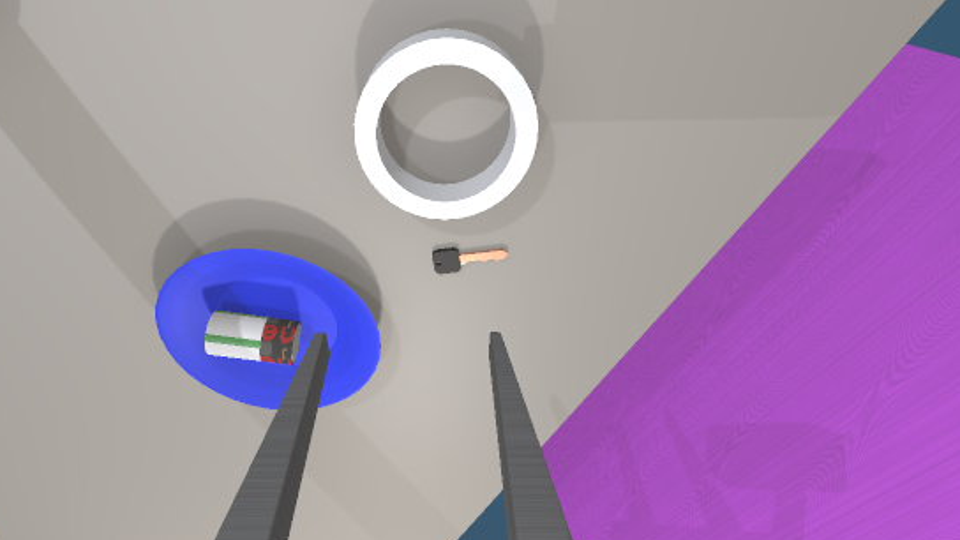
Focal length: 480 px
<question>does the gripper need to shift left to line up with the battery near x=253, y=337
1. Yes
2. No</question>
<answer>1.</answer>
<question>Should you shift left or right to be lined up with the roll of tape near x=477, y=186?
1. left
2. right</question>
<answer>2.</answer>
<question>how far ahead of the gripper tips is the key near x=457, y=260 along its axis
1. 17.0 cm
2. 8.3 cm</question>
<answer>1.</answer>
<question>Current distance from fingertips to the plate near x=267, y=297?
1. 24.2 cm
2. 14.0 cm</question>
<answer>1.</answer>
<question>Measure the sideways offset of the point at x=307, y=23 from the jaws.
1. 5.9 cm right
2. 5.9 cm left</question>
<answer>2.</answer>
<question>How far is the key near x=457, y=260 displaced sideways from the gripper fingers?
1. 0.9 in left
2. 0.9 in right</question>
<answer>2.</answer>
